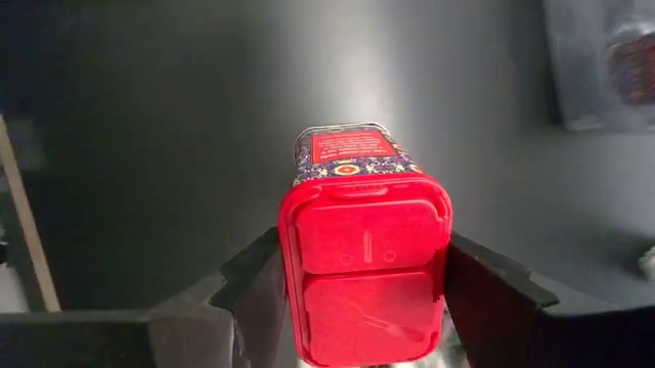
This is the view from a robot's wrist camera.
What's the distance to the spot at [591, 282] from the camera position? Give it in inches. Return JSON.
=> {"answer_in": 14.4}
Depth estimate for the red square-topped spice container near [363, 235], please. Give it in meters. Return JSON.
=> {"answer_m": 0.082}
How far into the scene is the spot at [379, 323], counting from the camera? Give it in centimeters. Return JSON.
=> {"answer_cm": 9.1}
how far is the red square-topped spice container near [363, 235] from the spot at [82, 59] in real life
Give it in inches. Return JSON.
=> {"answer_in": 13.3}
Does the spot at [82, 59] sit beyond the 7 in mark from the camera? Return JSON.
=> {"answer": true}
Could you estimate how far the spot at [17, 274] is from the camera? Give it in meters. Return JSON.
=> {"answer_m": 0.301}
